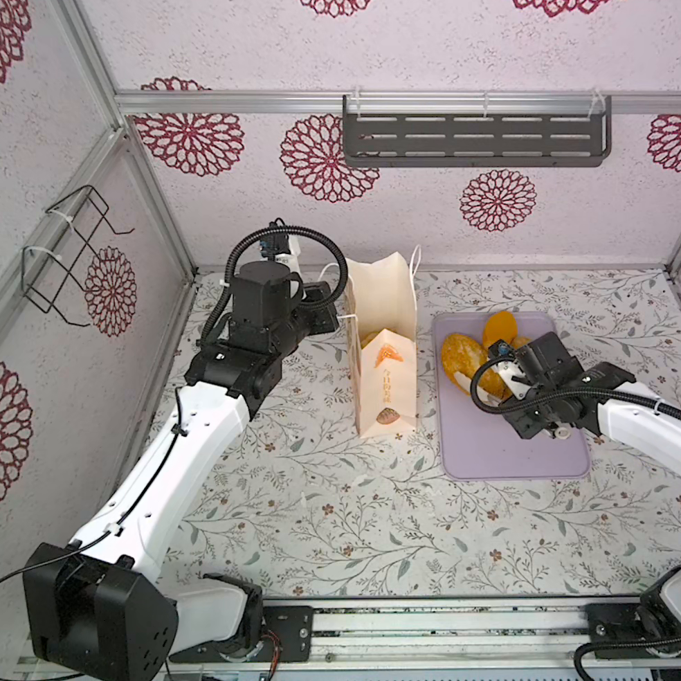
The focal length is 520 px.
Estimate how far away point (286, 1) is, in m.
0.83
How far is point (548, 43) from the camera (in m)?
0.89
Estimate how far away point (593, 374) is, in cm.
63.4
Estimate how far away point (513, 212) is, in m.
1.18
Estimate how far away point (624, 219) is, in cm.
118.0
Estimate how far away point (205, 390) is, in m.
0.52
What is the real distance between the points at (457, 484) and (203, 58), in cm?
86.6
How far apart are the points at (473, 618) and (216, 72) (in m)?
1.01
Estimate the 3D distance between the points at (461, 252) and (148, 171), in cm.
70.8
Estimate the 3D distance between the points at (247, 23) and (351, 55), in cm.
17.7
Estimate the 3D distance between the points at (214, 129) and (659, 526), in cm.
108.1
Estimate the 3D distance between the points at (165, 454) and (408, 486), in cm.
51.6
